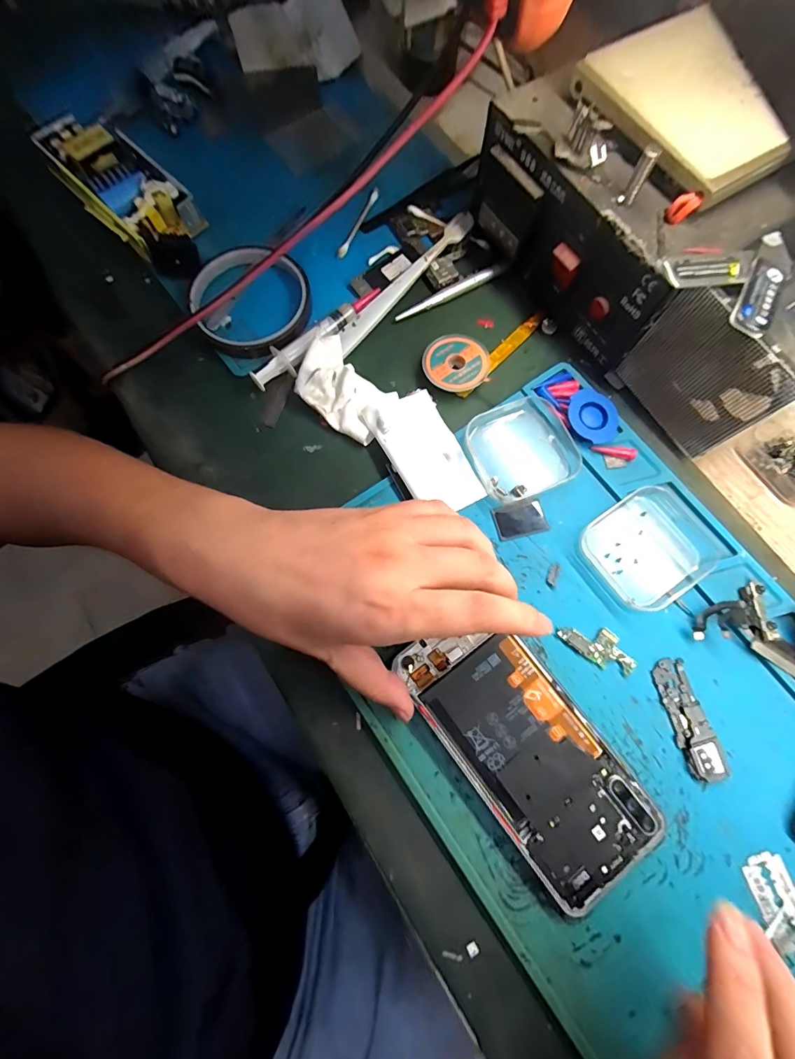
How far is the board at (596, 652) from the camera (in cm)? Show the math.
Edge pixels: (561, 628), (628, 675)
Real size: about 4.8 cm
Size in the image = sqrt((628 - 561)^2 + (675 - 628)^2) = 82 px
Focal length: about 430 px
Distance from the camera = focal length * real size / size in the image = 430 * 4.8 / 82 = 25.2 cm
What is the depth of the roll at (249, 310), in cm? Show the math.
Edge pixels: (188, 302), (311, 302)
Real size: about 8.8 cm
Size in the image = 311 - 188 = 123 px
Distance from the camera = focal length * real size / size in the image = 430 * 8.8 / 123 = 30.8 cm
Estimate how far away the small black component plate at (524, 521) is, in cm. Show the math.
Edge pixels: (495, 524), (543, 511)
Real size: about 3.2 cm
Size in the image = sqrt((543 - 495)^2 + (524 - 511)^2) = 50 px
Distance from the camera = focal length * real size / size in the image = 430 * 3.2 / 50 = 27.5 cm
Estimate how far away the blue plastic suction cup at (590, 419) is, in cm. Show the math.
Edge pixels: (591, 388), (592, 445)
Real size: about 3.8 cm
Size in the image = sqrt((592 - 591)^2 + (445 - 388)^2) = 57 px
Distance from the camera = focal length * real size / size in the image = 430 * 3.8 / 57 = 28.7 cm
